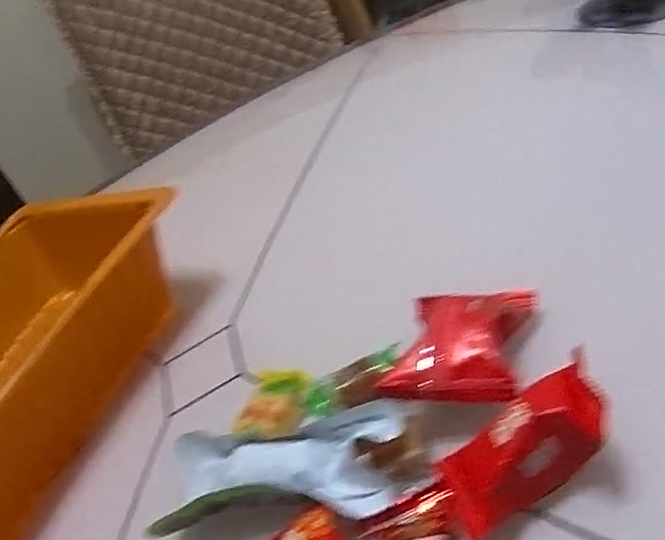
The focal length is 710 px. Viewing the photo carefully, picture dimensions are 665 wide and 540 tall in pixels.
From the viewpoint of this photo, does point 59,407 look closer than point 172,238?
Yes

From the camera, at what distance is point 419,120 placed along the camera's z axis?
1.626ft

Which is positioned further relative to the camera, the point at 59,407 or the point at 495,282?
the point at 59,407

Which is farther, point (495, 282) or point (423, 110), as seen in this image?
point (423, 110)

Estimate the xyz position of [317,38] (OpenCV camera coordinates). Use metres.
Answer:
(-0.039, -0.400, 1.212)

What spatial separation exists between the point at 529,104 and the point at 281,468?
300 millimetres

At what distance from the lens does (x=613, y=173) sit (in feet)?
1.173

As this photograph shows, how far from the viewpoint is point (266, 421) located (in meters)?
0.306

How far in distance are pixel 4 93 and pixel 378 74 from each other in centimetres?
108.6

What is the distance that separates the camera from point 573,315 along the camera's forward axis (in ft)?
0.954

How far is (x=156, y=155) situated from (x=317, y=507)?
501 millimetres

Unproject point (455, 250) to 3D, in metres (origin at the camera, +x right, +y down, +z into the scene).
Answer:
(0.061, -0.010, 0.361)

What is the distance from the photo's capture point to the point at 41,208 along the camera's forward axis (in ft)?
1.664

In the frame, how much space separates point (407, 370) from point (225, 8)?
1052mm

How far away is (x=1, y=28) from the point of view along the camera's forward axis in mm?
1305

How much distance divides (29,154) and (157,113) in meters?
0.418

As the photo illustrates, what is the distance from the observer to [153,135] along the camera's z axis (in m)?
1.238

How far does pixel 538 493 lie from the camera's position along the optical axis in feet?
0.733

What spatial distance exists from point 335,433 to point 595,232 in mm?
158

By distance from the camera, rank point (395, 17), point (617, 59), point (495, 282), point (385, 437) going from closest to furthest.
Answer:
point (385, 437) → point (495, 282) → point (617, 59) → point (395, 17)

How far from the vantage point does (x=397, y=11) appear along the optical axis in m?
1.353

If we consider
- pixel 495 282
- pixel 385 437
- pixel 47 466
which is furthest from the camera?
pixel 47 466

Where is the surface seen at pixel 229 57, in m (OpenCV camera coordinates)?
(-0.187, -0.366, 1.208)
